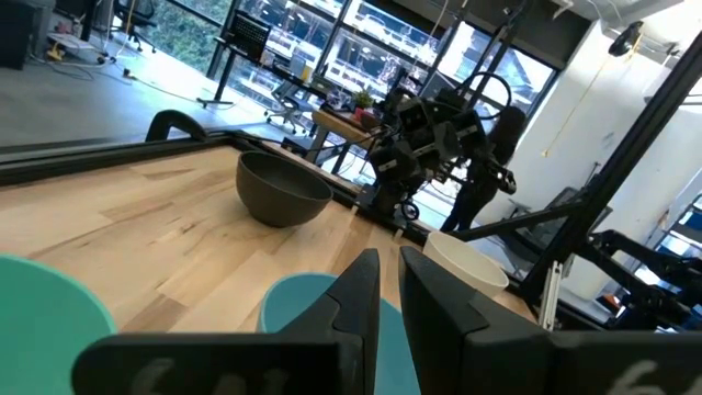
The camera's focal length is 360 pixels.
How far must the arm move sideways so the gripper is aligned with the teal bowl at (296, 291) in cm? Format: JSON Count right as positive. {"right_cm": -5.9}
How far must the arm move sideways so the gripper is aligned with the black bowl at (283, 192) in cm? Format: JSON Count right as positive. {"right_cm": -10.7}
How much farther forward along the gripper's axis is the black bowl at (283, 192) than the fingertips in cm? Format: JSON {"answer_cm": 35.4}
